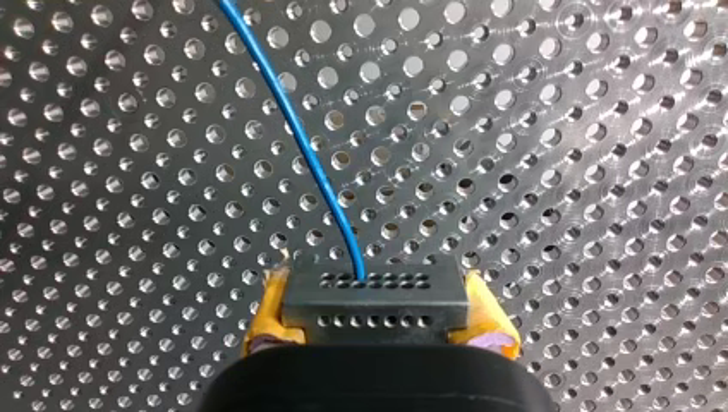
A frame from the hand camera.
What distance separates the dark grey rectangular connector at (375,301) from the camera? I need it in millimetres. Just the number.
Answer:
113
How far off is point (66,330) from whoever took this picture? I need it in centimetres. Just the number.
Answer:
31.1
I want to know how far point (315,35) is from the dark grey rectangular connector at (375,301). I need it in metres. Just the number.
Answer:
0.161
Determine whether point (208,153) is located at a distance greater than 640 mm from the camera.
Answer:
No
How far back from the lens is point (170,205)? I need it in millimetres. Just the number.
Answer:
273
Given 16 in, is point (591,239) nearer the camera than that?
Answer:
Yes
